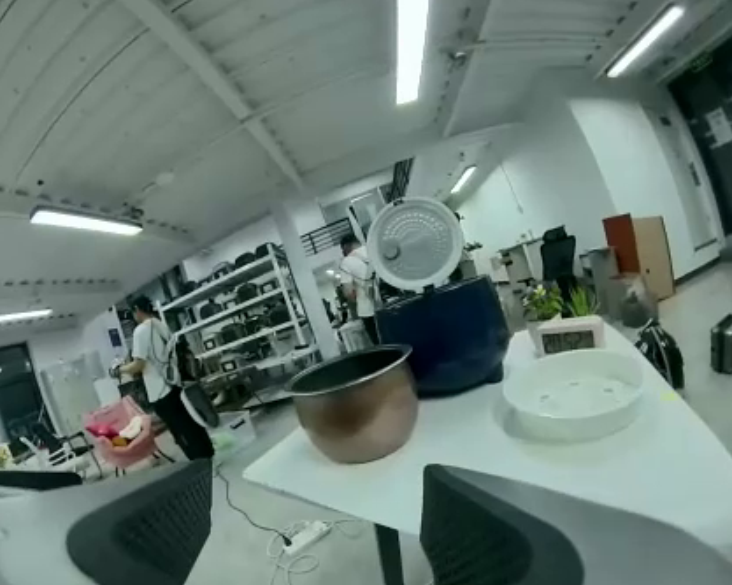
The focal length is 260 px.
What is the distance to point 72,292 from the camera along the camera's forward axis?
2.675 meters

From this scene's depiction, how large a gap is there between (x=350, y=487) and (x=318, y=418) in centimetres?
10.8

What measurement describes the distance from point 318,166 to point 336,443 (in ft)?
12.280

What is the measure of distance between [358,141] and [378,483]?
3.682 meters

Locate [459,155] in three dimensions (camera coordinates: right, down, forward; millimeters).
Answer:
(1709, -2466, 4653)

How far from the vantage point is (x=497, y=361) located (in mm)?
502

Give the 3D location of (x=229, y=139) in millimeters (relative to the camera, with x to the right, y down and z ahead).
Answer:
(-1249, -1534, 2239)

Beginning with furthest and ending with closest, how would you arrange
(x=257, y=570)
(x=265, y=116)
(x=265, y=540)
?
1. (x=265, y=116)
2. (x=265, y=540)
3. (x=257, y=570)

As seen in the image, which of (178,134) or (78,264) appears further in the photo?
(78,264)

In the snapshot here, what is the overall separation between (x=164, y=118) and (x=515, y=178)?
468.1 cm

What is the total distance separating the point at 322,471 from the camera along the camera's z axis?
0.355 metres

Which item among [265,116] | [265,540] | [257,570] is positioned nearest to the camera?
[257,570]

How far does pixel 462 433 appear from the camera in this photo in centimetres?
36.9

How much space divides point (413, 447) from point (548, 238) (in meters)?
3.489

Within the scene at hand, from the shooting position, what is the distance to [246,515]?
1091 millimetres

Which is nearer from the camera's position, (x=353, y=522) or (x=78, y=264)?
(x=353, y=522)

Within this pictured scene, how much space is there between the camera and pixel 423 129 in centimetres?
347.9

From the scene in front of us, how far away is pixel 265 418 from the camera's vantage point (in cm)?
271.1

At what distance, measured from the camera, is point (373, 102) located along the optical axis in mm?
2611

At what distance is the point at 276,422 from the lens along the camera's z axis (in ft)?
8.305

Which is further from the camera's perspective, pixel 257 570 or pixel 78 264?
pixel 78 264

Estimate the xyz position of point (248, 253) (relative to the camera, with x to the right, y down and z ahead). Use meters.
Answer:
(-1.520, -0.543, 3.285)

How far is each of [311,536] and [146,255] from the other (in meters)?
4.529
